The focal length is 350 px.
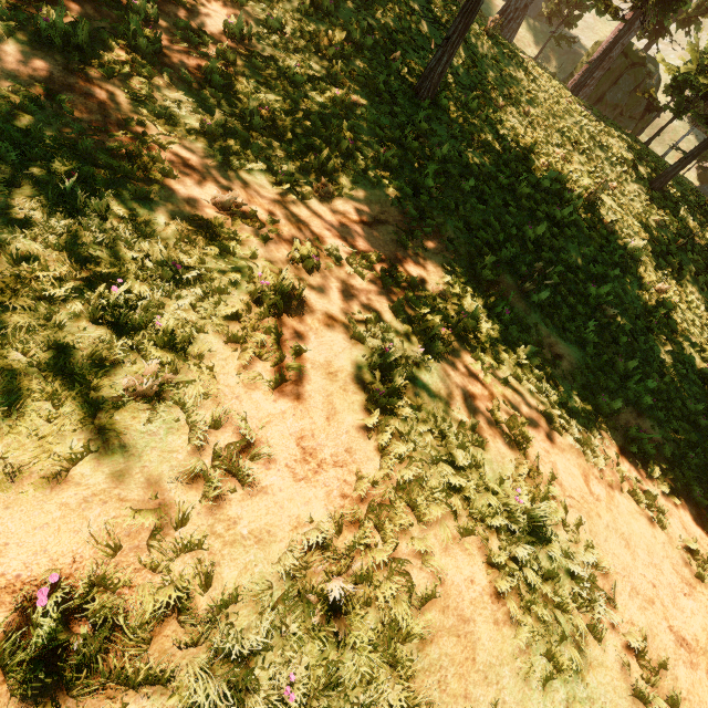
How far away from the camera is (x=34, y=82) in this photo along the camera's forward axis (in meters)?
5.14

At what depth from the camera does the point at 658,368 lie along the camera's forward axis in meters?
9.48

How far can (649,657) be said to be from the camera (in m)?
4.20

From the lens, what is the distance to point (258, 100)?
24.7ft

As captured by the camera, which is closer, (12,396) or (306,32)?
(12,396)

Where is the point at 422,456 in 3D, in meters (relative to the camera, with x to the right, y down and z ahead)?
(0.81, 1.22, 4.22)

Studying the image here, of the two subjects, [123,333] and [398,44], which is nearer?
[123,333]

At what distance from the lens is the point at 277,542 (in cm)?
312

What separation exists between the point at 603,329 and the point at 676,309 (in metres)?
4.18

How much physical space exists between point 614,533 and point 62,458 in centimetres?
675

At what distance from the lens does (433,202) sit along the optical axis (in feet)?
28.0

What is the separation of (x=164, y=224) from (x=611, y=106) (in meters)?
32.3

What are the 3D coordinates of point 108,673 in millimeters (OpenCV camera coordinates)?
(-1580, 2058, 2283)

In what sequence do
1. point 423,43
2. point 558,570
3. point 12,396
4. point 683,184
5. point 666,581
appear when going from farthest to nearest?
point 683,184
point 423,43
point 666,581
point 558,570
point 12,396

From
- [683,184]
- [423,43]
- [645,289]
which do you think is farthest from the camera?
[683,184]

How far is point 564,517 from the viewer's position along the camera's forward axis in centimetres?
480

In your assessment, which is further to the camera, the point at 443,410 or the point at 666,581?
the point at 666,581

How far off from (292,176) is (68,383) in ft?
17.2

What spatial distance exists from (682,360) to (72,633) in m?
13.8

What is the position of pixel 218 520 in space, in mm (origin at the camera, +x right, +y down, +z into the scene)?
(-1161, 1427, 3033)

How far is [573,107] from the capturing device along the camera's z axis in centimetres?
1460

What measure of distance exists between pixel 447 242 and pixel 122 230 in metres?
6.25

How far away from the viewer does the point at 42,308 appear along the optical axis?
3.41 metres
